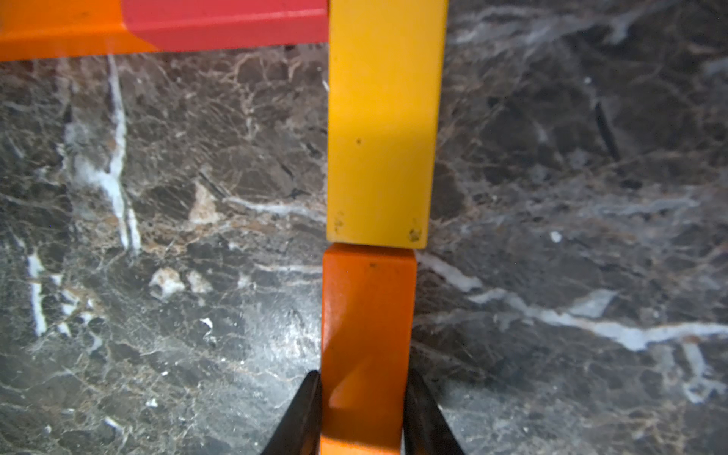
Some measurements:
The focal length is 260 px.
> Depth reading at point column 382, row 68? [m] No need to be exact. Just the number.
0.07
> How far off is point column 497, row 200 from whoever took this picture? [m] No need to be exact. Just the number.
0.08
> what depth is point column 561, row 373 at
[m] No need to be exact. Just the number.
0.09
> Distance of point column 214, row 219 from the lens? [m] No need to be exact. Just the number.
0.10
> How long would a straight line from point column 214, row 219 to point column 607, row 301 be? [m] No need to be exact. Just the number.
0.14
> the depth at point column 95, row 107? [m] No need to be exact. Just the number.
0.10
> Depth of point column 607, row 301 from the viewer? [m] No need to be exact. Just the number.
0.08
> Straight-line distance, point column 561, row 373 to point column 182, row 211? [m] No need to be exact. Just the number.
0.15
